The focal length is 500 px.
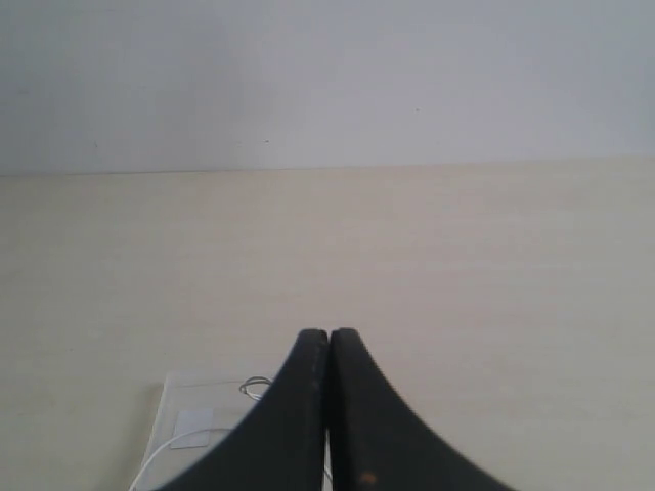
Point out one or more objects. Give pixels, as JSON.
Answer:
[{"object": "clear case", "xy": [194, 394]}]

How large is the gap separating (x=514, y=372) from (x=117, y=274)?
1.225ft

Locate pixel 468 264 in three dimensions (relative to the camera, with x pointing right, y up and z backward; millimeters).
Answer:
(137, -38, -488)

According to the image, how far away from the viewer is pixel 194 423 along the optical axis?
344mm

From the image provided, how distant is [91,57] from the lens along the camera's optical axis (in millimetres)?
650

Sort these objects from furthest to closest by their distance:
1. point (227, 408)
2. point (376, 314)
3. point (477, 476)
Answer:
point (376, 314) → point (227, 408) → point (477, 476)

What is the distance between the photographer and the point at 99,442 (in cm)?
33.5

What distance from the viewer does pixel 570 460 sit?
307 mm

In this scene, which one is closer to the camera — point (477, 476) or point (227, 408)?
point (477, 476)

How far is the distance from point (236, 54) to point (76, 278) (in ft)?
1.070

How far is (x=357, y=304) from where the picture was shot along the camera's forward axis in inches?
17.50

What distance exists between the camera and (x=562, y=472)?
11.84 inches

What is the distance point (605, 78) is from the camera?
0.626m

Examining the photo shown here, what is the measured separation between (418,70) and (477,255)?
260mm

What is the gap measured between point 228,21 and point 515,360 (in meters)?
0.492

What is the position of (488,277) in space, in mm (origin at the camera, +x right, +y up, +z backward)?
(151, -48, -469)

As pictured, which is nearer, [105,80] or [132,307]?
[132,307]

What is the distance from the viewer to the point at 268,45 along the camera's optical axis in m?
0.625
